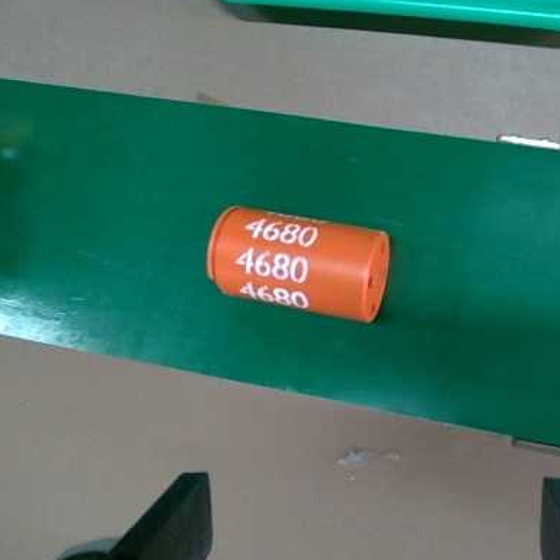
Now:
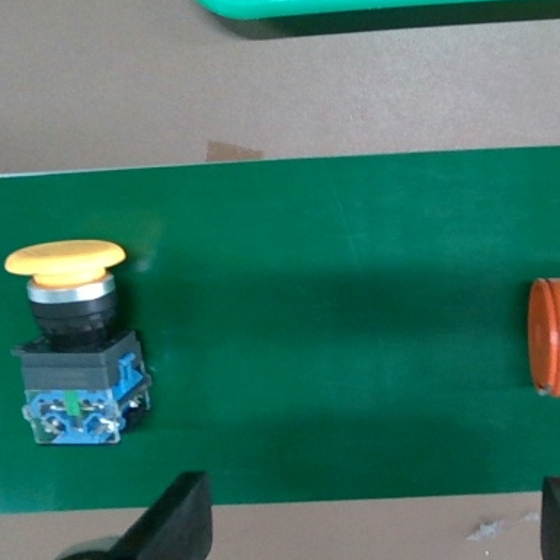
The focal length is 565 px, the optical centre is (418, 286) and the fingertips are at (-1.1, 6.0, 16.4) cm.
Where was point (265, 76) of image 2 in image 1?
[248, 50]
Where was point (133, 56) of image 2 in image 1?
[156, 19]
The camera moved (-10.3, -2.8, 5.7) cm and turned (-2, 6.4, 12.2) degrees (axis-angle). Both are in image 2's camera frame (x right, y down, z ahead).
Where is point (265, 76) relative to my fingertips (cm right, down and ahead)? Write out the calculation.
In image 1: (248, 50)
Lens distortion: small
With the camera's turn undone = (248, 50) rotated by (2, -6.4, -12.2) degrees = (122, 66)
Parallax in x = 122 − 265 = -143 px
Pixels from centre = 122 − 418 = -296 px
Depth = (focal length × move right − pixels from centre × move ahead) / parallax = (565 × (-10.3) − (-296) × 5.7) / (-143) = (-5819.5 − (-1687.2)) / (-143) = -4132.3 / (-143) = 28.9 cm
Right of the camera = (x − centre x) × depth / focal length = (265 − 418) × 28.9 / 565 = -7.8 cm
Down from the camera = (y − centre y) × depth / focal length = (76 − 286) × 28.9 / 565 = -10.7 cm
From the fingertips = (right, down, depth) − fingertips = (-7.8, -10.7, 28.9) − (-1.1, 6.0, 16.4) = (-6.7, -16.7, 12.5) cm
Would closing now pinch that exact spot? no
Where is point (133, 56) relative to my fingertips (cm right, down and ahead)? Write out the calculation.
In image 1: (156, 19)
Lens distortion: small
With the camera's turn undone = (156, 19) rotated by (2, -6.4, -12.2) degrees = (11, 50)
Parallax in x = 11 − 133 = -122 px
Pixels from centre = 11 − 418 = -407 px
Depth = (focal length × move right − pixels from centre × move ahead) / parallax = (565 × (-10.3) − (-407) × 5.7) / (-122) = (-5819.5 − (-2319.9)) / (-122) = -3499.6 / (-122) = 28.7 cm
Right of the camera ≈ -14.7 cm
Down from the camera ≈ -11.8 cm
From the fingertips = (right, down, depth) − fingertips = (-14.7, -11.8, 28.7) − (-1.1, 6.0, 16.4) = (-13.6, -17.8, 12.3) cm
Would closing now pinch that exact spot? no
